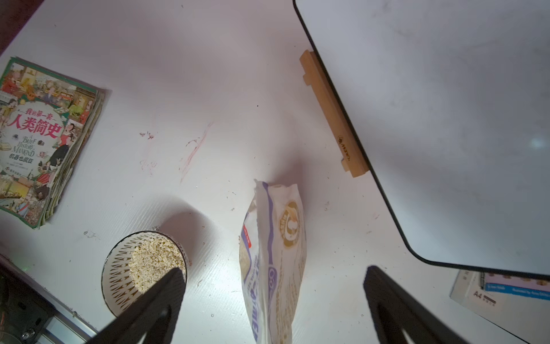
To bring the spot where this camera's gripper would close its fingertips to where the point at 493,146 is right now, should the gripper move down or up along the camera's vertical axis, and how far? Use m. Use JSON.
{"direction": "up", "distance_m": 0.069}

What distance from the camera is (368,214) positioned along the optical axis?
0.32 m

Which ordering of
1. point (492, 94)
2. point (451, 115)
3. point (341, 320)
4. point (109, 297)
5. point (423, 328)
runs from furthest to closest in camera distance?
1. point (341, 320)
2. point (109, 297)
3. point (451, 115)
4. point (492, 94)
5. point (423, 328)

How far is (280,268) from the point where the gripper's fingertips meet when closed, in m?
0.06

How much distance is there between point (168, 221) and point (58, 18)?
1.327 ft

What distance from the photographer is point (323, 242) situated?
12.48 inches

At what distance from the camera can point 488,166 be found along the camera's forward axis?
0.575 feet

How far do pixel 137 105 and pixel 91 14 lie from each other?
0.613 feet

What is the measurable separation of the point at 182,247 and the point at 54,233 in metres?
0.21

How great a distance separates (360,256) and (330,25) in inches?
12.70

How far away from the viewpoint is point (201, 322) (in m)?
0.31

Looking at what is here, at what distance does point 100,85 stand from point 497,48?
0.52 metres

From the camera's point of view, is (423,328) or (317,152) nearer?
(423,328)

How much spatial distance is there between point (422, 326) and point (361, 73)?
0.25m

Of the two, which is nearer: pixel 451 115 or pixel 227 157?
pixel 451 115

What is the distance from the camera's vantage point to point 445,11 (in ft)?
0.54

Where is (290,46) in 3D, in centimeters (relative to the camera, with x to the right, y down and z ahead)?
(3.4, -20.4, 34.6)

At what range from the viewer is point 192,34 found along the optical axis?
349 millimetres

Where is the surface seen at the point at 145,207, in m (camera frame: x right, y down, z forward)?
(-0.211, 0.059, 0.321)

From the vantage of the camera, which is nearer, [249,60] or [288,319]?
[288,319]

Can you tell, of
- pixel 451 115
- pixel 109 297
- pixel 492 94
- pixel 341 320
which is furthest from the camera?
pixel 341 320

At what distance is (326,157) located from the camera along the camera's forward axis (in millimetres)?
329

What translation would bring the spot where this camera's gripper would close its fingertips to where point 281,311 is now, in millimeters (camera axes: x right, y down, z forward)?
(7, 53, 56)

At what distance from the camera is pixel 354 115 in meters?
0.27

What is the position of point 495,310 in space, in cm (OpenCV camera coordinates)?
(33.9, 20.0, 29.3)

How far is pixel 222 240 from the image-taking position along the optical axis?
1.039 feet

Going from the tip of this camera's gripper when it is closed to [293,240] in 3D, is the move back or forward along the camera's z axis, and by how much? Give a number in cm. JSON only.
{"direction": "forward", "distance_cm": 8.3}
